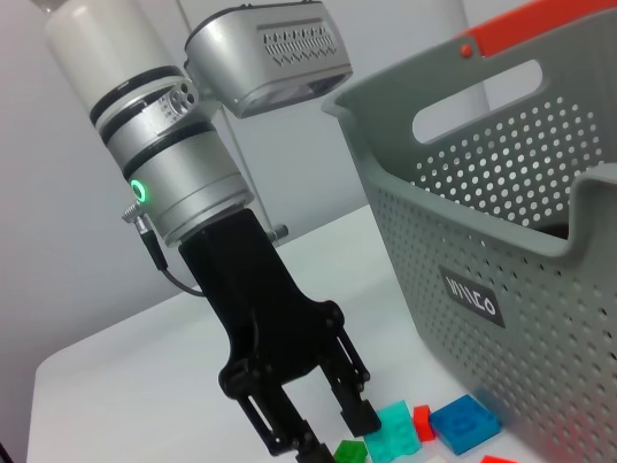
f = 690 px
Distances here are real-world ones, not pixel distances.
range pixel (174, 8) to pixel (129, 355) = 14.6in
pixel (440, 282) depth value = 15.7in
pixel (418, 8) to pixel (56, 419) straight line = 23.4in
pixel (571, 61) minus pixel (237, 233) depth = 5.8in
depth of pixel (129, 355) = 27.8in
